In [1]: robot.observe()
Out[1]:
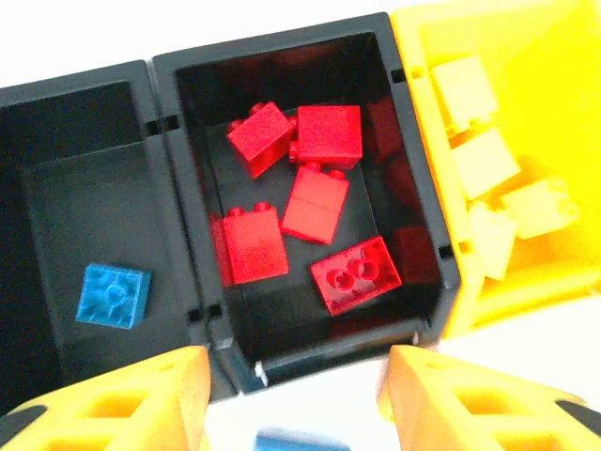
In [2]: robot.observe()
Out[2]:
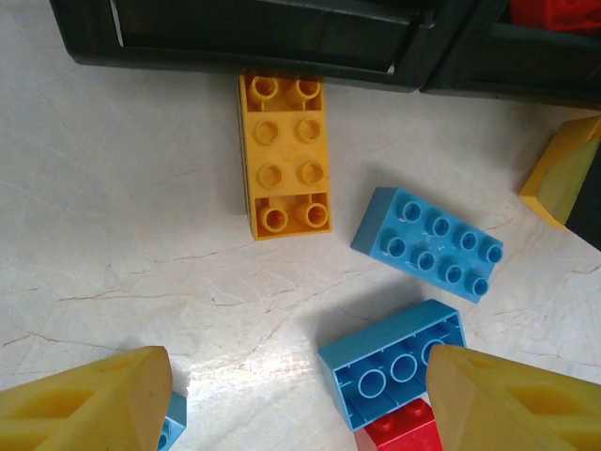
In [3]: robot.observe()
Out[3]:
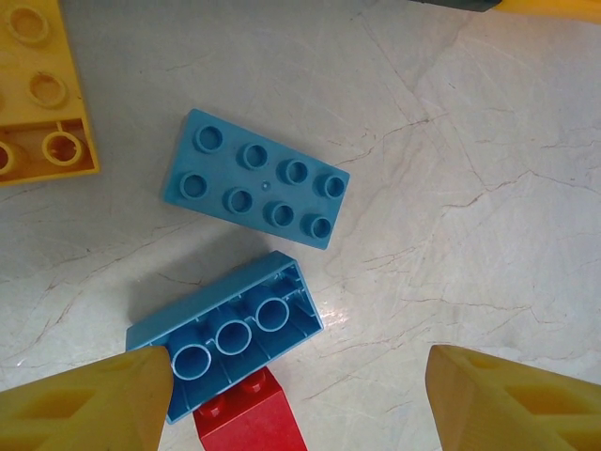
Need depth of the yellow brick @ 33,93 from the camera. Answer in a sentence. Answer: Measured from the camera, the yellow brick @ 33,93 is 0.100 m away.
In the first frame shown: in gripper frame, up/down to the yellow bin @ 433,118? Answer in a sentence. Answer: The TCP, moving up or down in the tool frame to center on the yellow bin @ 433,118, needs to go 0.041 m up.
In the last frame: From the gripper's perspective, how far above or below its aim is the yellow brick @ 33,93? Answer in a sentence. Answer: The gripper's vertical error to the yellow brick @ 33,93, expressed in its own frame, is 0.061 m up.
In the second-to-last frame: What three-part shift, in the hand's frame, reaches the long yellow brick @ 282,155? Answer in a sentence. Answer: The end effector reaches the long yellow brick @ 282,155 with its fingertips after moving 0.005 m to the left, 0.036 m up and 0.068 m forward.
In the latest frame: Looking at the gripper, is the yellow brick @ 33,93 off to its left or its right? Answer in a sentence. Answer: Aligning the TCP with the yellow brick @ 33,93 requires a shift to the left.
